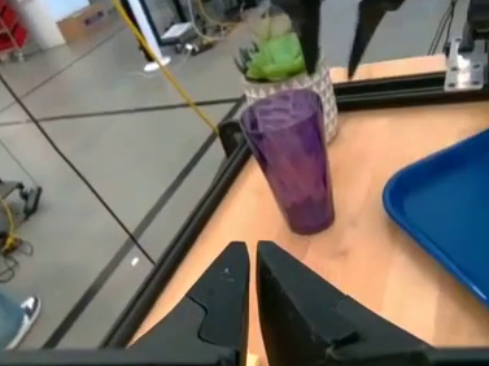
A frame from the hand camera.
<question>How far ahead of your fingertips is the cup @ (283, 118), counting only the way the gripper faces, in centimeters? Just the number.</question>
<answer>38.4</answer>
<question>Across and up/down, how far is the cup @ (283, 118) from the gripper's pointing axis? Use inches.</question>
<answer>2.3 right, 1.3 down</answer>
